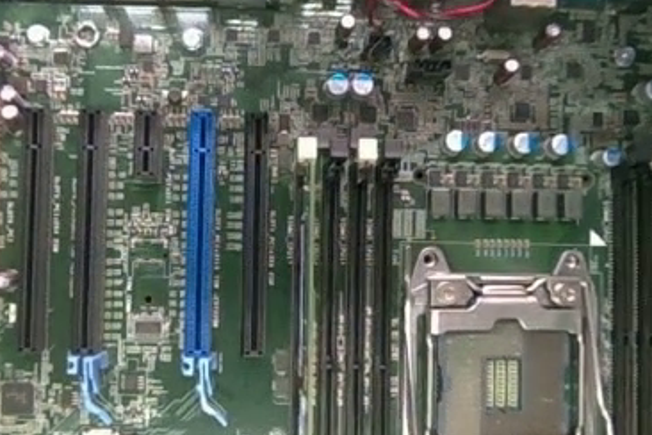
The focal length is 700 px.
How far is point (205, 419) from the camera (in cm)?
26.4
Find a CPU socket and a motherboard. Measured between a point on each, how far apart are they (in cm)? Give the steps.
CPU socket: at (505, 416), depth ≈ 26.7 cm
Motherboard: at (319, 238), depth ≈ 26.8 cm
Offset in the image plane ≈ 9.8 cm
Depth offset = 26.8 − 26.7 = 0.1 cm
Total distance = √(offset in the image plane² + depth offset²) = √(9.8² + 0.1²) = 9.8 cm
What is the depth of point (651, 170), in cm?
26.5
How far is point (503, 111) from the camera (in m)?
0.276
